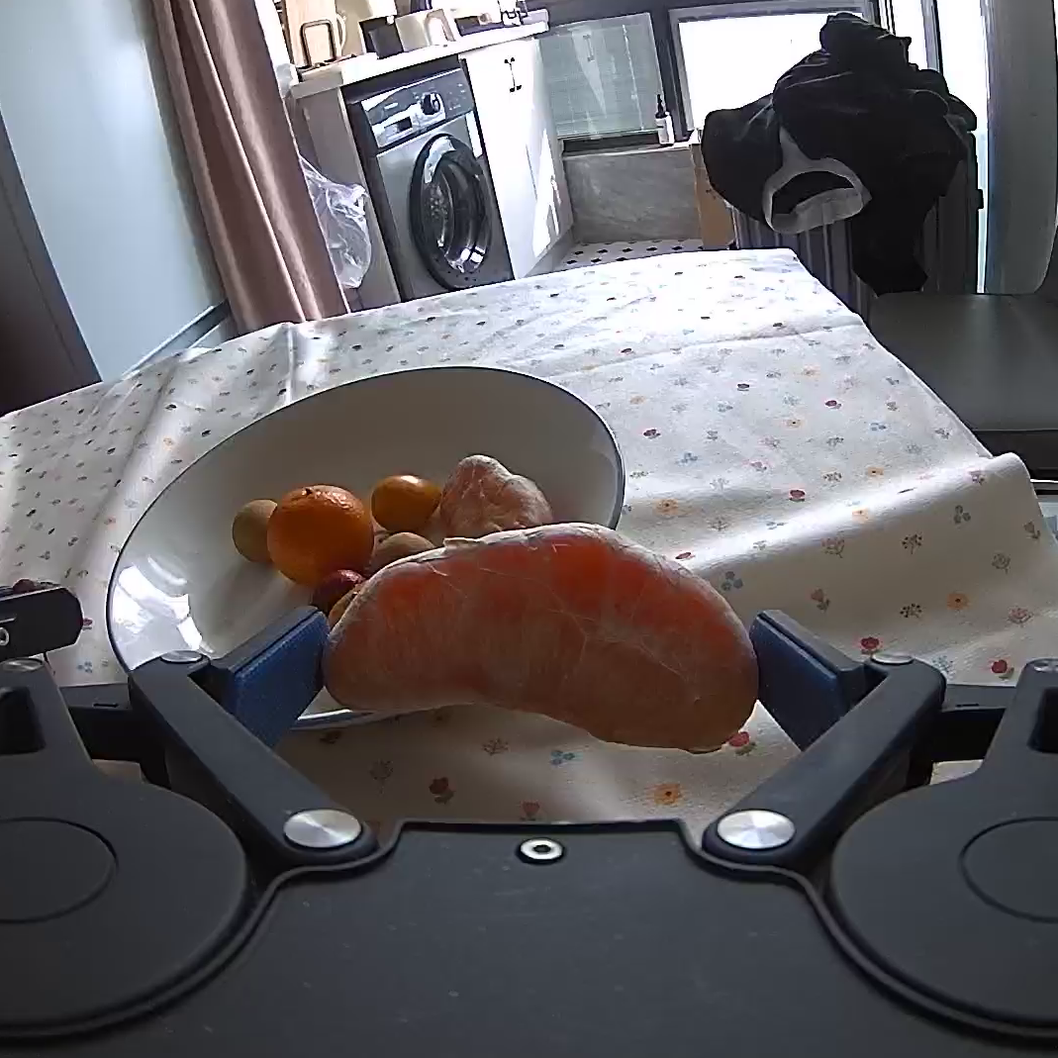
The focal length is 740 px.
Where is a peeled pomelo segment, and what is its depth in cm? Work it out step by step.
Pixel: (571, 624)
Edges: (351, 601), (754, 653)
Span in pixels = √((754 - 351)² + (653 - 601)²) = 406 px
True span ≈ 7.3 cm
Depth = focal length · true span / span in pixels = 740 · 7.3 / 406 = 13.3 cm
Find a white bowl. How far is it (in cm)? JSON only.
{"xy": [181, 588], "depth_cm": 27.6}
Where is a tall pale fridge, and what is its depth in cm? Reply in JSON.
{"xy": [5, 60], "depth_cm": 74.5}
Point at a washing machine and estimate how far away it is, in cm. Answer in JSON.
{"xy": [418, 137], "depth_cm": 177.6}
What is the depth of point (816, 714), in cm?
10.2
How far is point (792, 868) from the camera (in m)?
0.052
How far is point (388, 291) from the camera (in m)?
1.722
